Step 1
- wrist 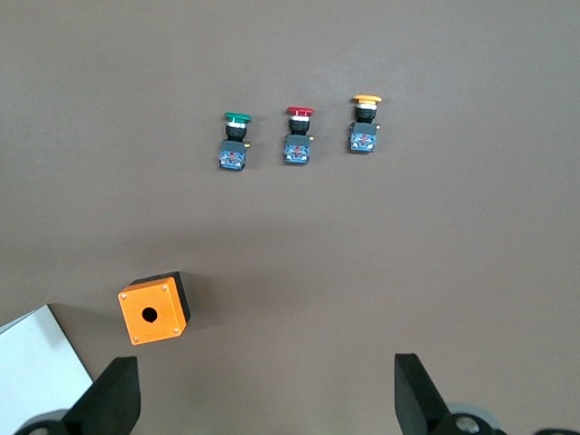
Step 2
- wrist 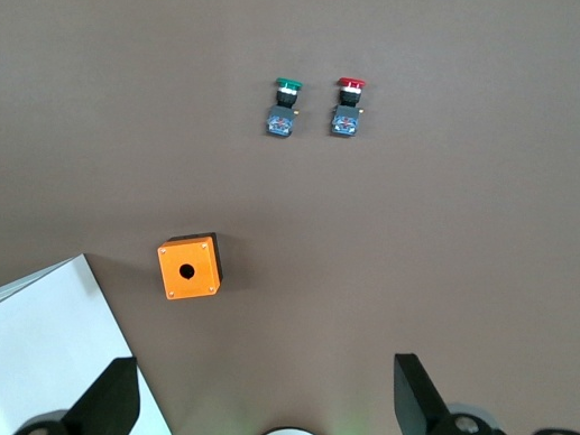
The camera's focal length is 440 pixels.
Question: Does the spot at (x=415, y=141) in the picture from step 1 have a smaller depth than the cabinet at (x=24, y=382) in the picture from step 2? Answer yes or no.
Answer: No.

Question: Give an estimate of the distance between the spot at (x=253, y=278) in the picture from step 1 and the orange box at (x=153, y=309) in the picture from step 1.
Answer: Approx. 0.149 m.

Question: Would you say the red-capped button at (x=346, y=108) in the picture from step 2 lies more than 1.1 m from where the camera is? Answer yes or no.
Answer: No.

